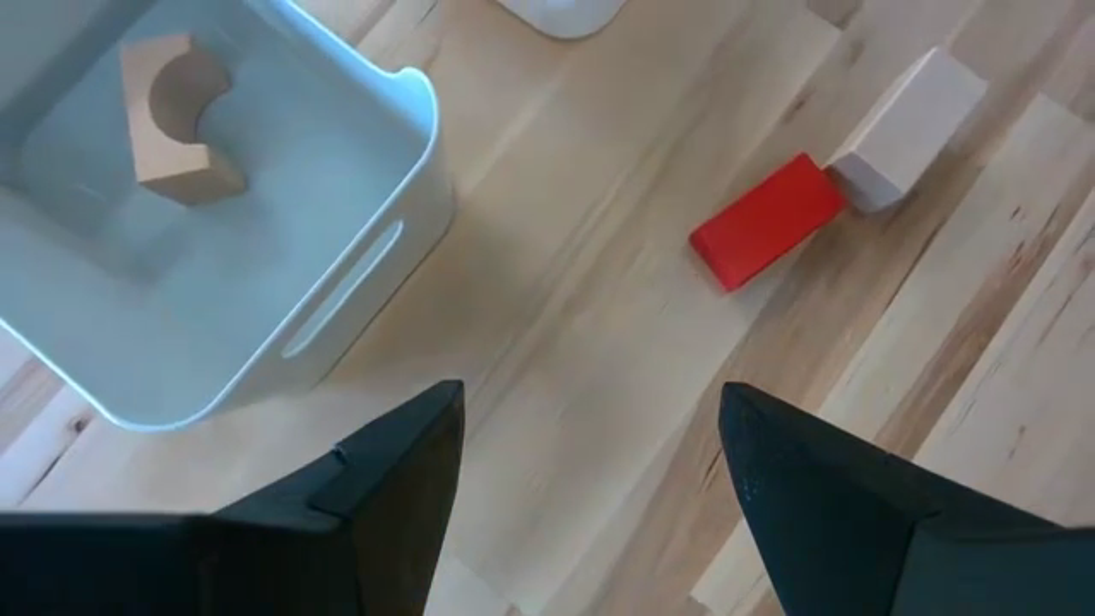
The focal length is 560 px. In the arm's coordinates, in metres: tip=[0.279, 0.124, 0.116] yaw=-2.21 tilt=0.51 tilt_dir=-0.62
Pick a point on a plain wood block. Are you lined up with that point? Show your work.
Plain wood block: pixel (907, 129)
Going straight down, the gripper lands at: (580, 408)
Offset right in the image ≈ 0.134 m
Offset up in the image ≈ 0.112 m
Image right, in the arm's axes = (cos(yaw), sin(yaw)) = (cos(-2.21), sin(-2.21)) = (-0.597, -0.803)
Image up, in the arm's axes = (-sin(yaw), cos(yaw)) = (0.803, -0.597)
Move = offset right * image right + offset up * image up = 0.134 * (-0.597, -0.803) + 0.112 * (0.803, -0.597) = (0.010, -0.174) m
Goal = tip + move = (0.279, 0.124) + (0.010, -0.174) = (0.289, -0.050) m
Distance to move = sqrt(0.010^2 + (-0.174)^2) = 0.174 m
Lined up (within 0.02 m)? 0.174 >= 0.02, so no
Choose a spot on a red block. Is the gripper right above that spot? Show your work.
Red block: pixel (750, 233)
Going straight down, the gripper lands at: (580, 408)
Offset right in the image ≈ 0.073 m
Offset up in the image ≈ 0.073 m
Image right, in the arm's axes = (cos(yaw), sin(yaw)) = (cos(-2.21), sin(-2.21)) = (-0.597, -0.803)
Image up, in the arm's axes = (-sin(yaw), cos(yaw)) = (0.803, -0.597)
Move = offset right * image right + offset up * image up = 0.073 * (-0.597, -0.803) + 0.073 * (0.803, -0.597) = (0.015, -0.102) m
Goal = tip + move = (0.279, 0.124) + (0.015, -0.102) = (0.294, 0.022) m
Distance to move = sqrt(0.015^2 + (-0.102)^2) = 0.103 m
Lined up (within 0.02 m)? 0.103 >= 0.02, so no
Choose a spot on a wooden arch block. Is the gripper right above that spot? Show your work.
Wooden arch block: pixel (173, 74)
Going straight down, the gripper lands at: (580, 408)
Offset right in the image ≈ -0.174 m
Offset up in the image ≈ 0.141 m
Image right, in the arm's axes = (cos(yaw), sin(yaw)) = (cos(-2.21), sin(-2.21)) = (-0.597, -0.803)
Image up, in the arm's axes = (-sin(yaw), cos(yaw)) = (0.803, -0.597)
Move = offset right * image right + offset up * image up = -0.174 * (-0.597, -0.803) + 0.141 * (0.803, -0.597) = (0.217, 0.056) m
Goal = tip + move = (0.279, 0.124) + (0.217, 0.056) = (0.496, 0.180) m
Distance to move = sqrt(0.217^2 + 0.056^2) = 0.224 m
Lined up (within 0.02 m)? 0.224 >= 0.02, so no
